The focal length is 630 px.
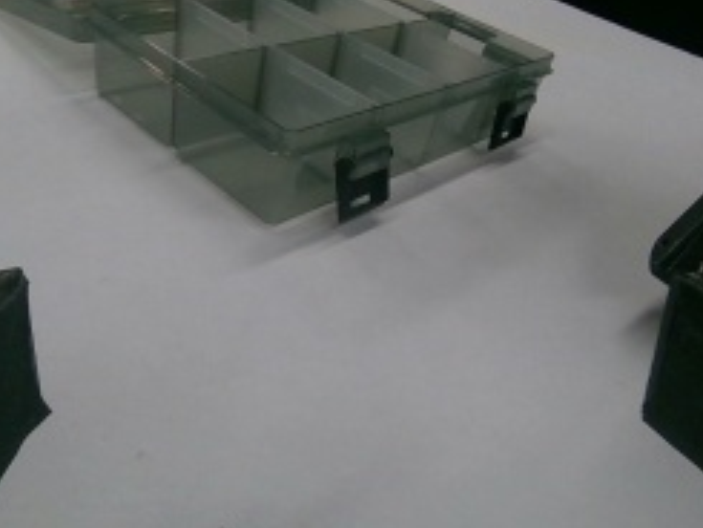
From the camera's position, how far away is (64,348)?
172 mm

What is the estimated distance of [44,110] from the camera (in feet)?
0.875

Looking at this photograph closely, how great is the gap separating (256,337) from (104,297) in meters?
0.050

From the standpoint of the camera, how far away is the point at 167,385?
172 millimetres

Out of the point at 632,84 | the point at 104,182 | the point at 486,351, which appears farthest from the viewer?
the point at 632,84

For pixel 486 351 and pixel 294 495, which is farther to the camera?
pixel 486 351

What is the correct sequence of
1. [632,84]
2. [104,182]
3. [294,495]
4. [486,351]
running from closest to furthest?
[294,495] < [486,351] < [104,182] < [632,84]

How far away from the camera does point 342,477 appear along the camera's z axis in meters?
0.165

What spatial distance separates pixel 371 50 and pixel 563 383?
173 mm

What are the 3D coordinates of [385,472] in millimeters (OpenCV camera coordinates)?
(9, 56, 169)

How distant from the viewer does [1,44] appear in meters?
0.305

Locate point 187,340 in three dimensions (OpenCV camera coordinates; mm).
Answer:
(-50, 23, 187)

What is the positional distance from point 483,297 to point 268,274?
81mm

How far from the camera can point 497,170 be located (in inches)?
12.61

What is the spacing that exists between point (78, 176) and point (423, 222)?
142 mm

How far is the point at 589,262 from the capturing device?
0.902ft

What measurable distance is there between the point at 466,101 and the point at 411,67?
29 millimetres

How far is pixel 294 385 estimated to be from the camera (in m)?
0.184

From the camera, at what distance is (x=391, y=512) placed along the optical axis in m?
0.160

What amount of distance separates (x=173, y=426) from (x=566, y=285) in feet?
0.549

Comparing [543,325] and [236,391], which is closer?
[236,391]

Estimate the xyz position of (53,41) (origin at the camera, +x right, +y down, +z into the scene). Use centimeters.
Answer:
(-16.0, -12.0, 31.9)

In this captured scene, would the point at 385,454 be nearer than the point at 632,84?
Yes
